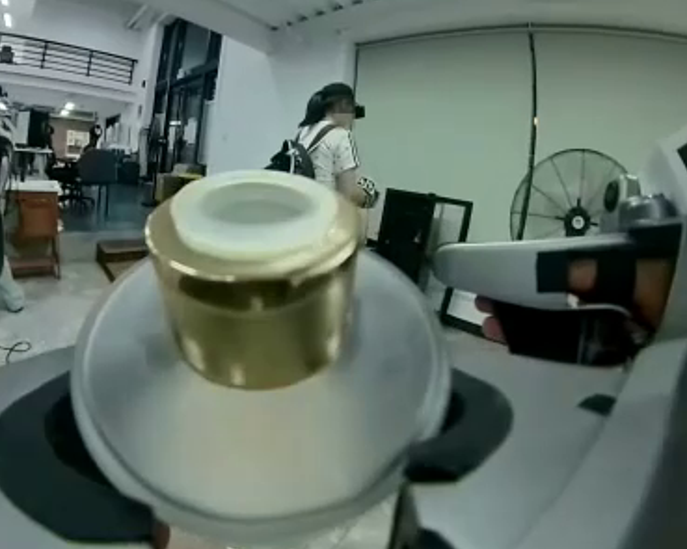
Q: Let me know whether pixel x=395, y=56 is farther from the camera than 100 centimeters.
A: Yes
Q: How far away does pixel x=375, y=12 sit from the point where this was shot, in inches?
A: Looking through the camera, pixel x=375, y=12 is about 80.9 inches away.
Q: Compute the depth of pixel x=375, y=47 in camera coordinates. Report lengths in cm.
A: Pixel x=375, y=47 appears at a camera distance of 242.5 centimeters.
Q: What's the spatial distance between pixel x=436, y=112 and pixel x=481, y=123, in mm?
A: Straight-line distance, pixel x=436, y=112 to pixel x=481, y=123: 419 millimeters.
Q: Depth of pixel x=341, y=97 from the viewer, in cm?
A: Relative to the camera, pixel x=341, y=97 sits at a depth of 120.1 centimeters.
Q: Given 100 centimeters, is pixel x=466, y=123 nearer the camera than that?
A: No
